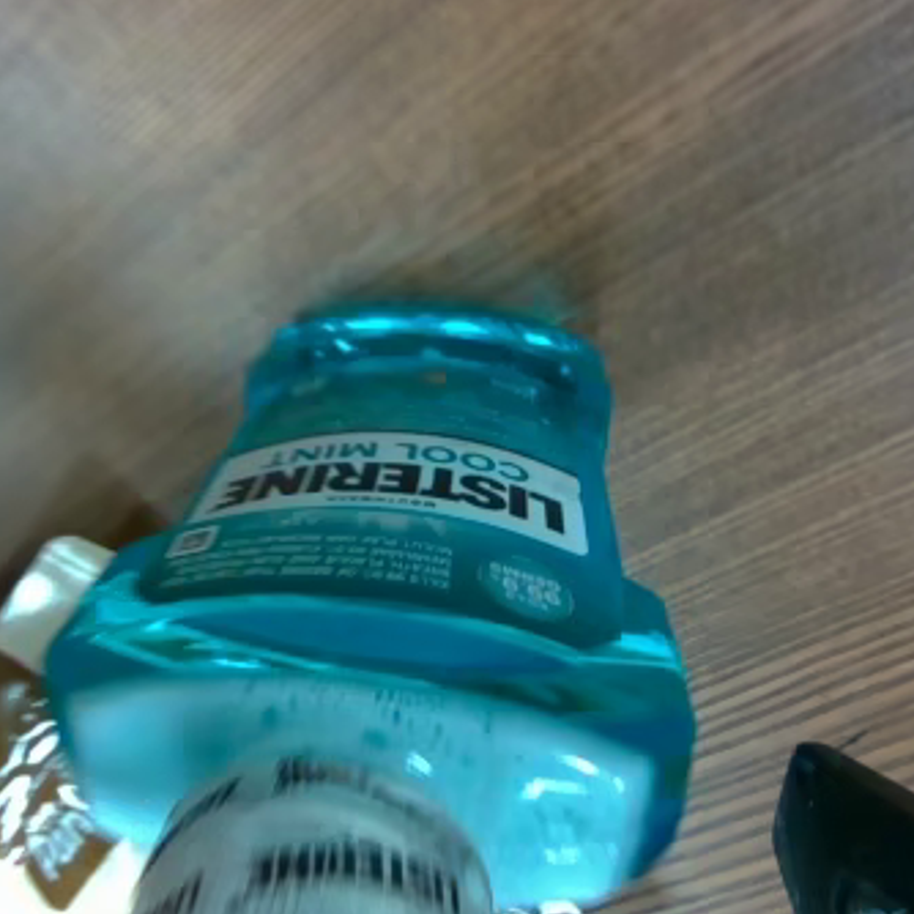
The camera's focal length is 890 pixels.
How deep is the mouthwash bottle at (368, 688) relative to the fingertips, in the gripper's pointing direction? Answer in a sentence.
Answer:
The fingertips would draw even with the mouthwash bottle at (368, 688) after a forward move of 11 mm.
